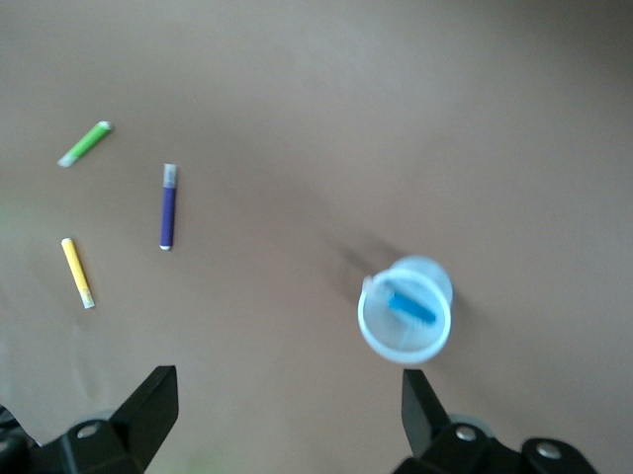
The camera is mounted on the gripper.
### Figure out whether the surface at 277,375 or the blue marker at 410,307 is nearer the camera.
the blue marker at 410,307

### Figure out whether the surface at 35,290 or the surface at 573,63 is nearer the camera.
the surface at 573,63

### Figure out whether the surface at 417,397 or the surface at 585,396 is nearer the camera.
the surface at 417,397

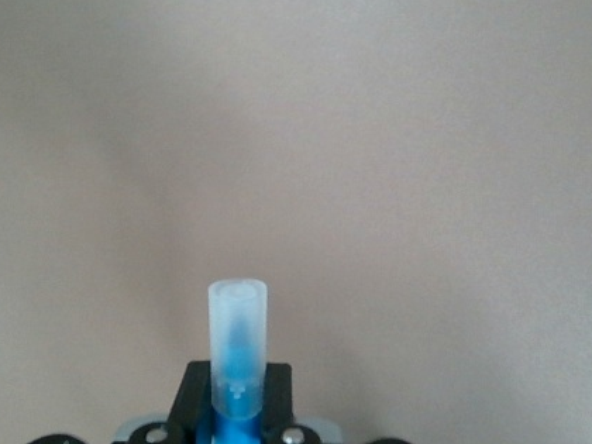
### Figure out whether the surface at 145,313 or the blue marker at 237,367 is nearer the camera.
the blue marker at 237,367

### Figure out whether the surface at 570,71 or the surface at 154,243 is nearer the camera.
the surface at 570,71

